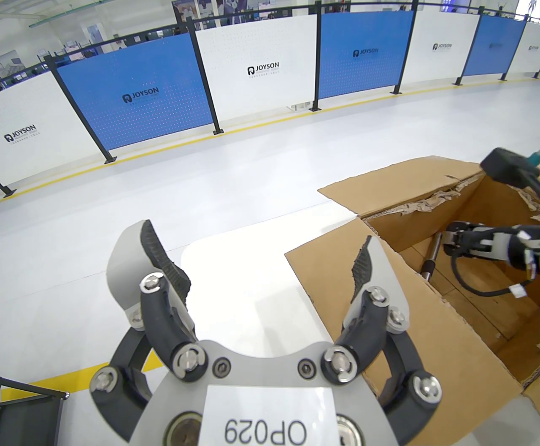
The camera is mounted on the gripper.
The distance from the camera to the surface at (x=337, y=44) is 2.39 m.
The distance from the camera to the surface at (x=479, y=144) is 1.90 m.
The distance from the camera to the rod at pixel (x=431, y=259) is 0.39 m.
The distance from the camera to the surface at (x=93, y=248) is 1.44 m.
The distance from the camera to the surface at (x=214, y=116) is 2.50 m.
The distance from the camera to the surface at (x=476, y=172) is 0.33 m.
